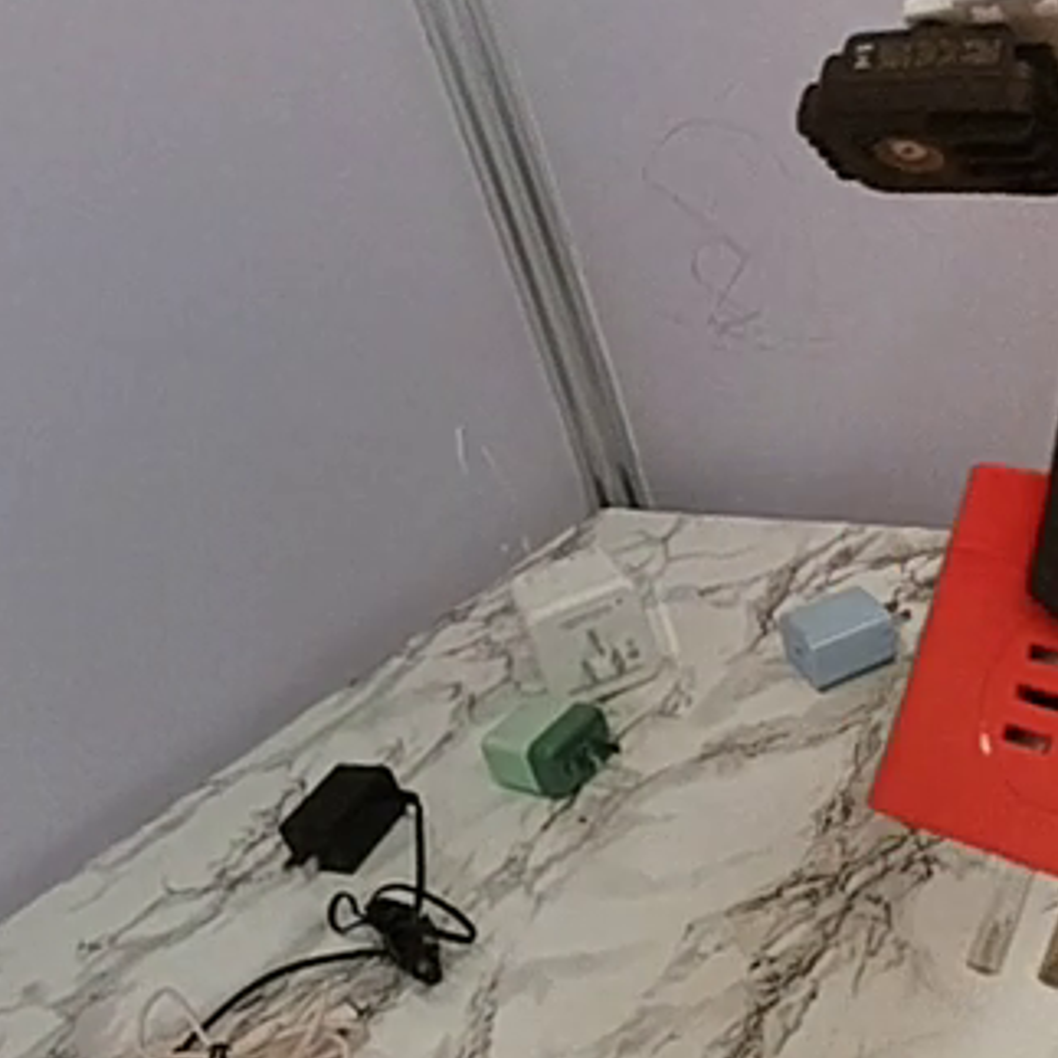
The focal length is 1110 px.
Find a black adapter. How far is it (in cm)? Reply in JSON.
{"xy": [345, 817], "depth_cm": 48.4}
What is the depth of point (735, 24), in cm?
56.1
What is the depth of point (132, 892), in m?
0.53
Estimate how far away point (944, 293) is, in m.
0.55
